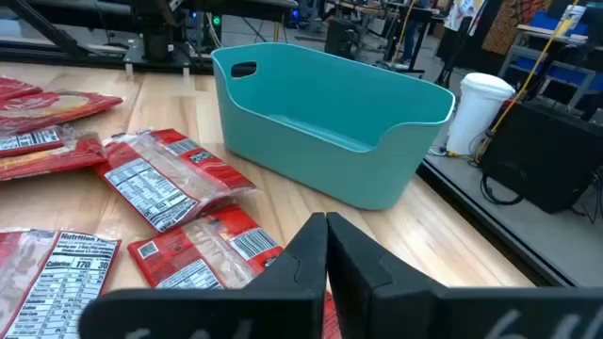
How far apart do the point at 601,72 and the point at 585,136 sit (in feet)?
2.693

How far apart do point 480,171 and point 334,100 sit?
2.312 m

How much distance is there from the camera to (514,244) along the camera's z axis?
31.0 centimetres

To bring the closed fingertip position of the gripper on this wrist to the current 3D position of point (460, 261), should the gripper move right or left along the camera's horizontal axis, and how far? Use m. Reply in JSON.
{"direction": "right", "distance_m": 0.148}

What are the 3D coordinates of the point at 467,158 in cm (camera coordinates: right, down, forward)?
(141.7, -10.6, 255.5)

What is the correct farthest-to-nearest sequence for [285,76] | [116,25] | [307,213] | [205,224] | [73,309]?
[116,25] → [285,76] → [307,213] → [205,224] → [73,309]

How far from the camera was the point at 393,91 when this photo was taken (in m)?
0.429

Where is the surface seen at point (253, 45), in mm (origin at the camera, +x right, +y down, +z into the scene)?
(-63, -178, 432)

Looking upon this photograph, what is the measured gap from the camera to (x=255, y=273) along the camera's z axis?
0.232 metres

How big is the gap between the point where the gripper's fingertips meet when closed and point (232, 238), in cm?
16.8

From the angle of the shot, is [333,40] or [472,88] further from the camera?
[333,40]

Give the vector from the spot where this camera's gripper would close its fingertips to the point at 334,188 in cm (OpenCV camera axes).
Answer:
(2.9, 0.1, 23.5)

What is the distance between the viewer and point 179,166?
0.312m

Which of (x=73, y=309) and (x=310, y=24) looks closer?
(x=73, y=309)

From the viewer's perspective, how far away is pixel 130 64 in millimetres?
592

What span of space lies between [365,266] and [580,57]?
3084 mm

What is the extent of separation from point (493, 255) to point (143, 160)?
0.372 m

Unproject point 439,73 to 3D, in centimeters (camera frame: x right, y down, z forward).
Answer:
(220.7, -152.6, 477.9)

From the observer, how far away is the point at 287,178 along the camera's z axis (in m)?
0.381

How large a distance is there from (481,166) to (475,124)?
361mm

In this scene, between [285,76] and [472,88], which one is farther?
[472,88]

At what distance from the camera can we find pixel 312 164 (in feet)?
1.120

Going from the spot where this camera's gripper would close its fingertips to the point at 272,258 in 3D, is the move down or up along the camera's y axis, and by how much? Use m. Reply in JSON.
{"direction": "down", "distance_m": 0.052}

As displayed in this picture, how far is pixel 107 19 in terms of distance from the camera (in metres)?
0.815

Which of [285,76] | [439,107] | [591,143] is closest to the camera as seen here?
[439,107]

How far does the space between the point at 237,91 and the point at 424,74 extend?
192.86 inches

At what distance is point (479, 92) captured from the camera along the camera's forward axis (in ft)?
7.596
